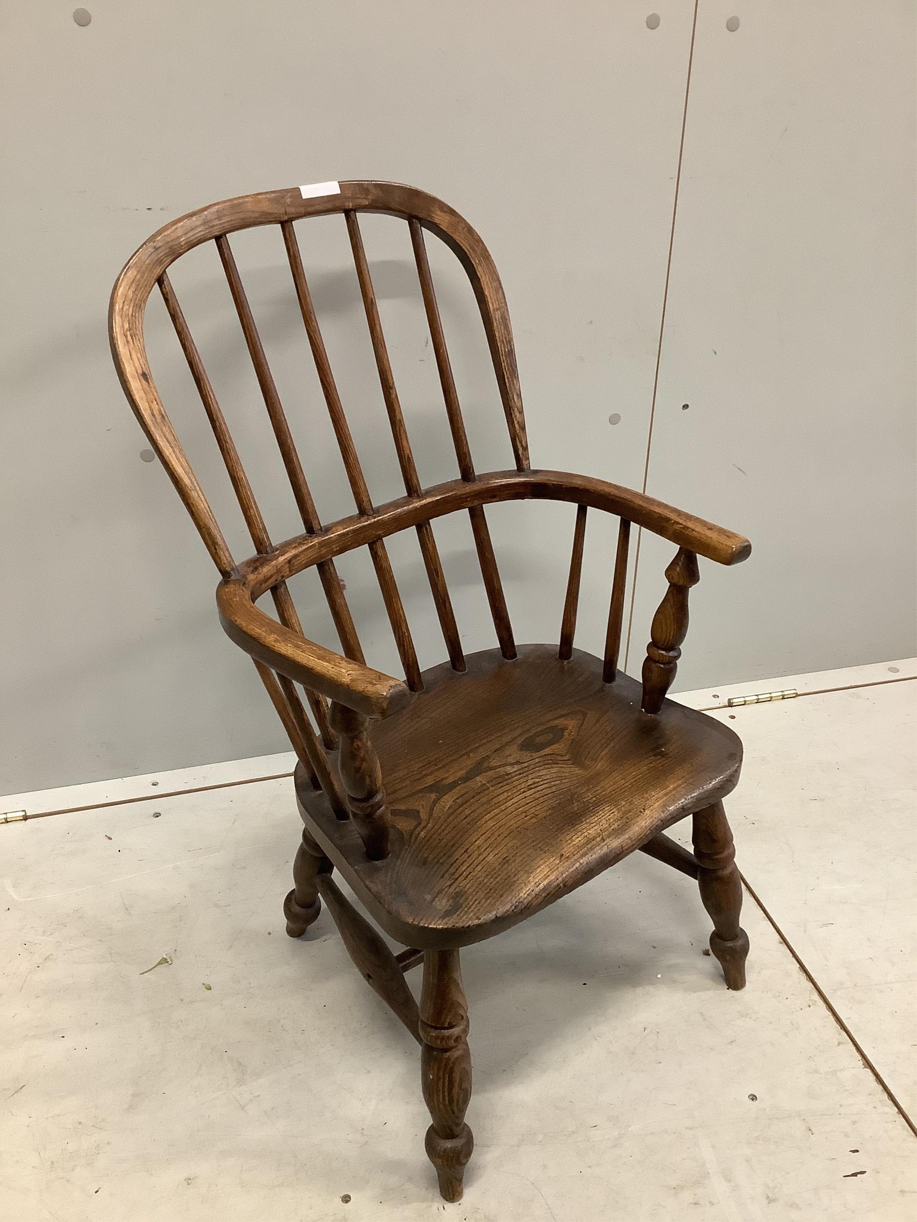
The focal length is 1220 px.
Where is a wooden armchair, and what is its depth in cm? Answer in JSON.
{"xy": [448, 732], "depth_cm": 128.7}
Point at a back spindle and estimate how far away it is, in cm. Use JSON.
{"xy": [240, 485], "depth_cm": 120.7}
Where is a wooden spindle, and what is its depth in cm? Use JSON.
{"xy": [278, 433], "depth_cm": 123.1}
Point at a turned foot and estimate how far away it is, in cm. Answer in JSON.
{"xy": [447, 1071], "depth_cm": 112.8}
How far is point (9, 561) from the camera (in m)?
1.503
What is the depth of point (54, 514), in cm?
148.7
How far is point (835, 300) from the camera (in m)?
1.607
